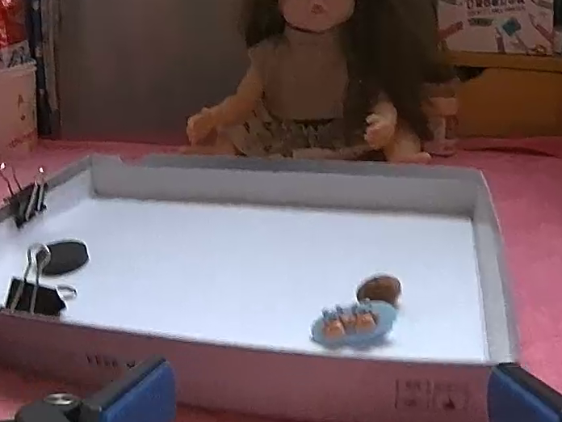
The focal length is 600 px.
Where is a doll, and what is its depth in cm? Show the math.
Position in the image: (341, 41)
Edges: (242, 27), (443, 82)
Size in pixels = sqrt((443 - 242)^2 + (82 - 27)^2) = 208 px
Actual size ≈ 18.9 cm
Depth = focal length * actual size / size in pixels = 600 * 18.9 / 208 = 54.5 cm
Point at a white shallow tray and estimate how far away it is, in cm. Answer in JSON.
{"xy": [215, 263], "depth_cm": 35.0}
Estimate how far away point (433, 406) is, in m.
0.213
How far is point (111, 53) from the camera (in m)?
0.612
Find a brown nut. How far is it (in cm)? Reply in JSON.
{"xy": [377, 289], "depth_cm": 29.8}
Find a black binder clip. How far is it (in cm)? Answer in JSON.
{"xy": [27, 296], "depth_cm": 28.2}
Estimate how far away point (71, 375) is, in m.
0.238
